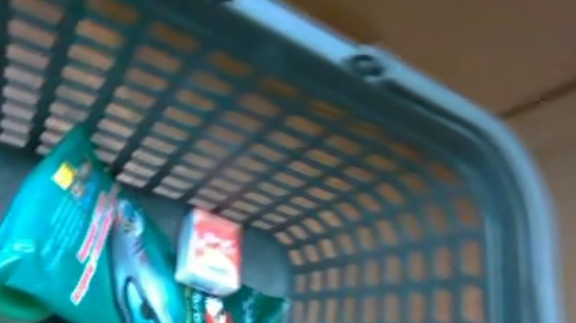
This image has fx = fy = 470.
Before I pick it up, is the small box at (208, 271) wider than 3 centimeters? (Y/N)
Y
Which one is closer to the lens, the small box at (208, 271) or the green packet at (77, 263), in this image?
The green packet
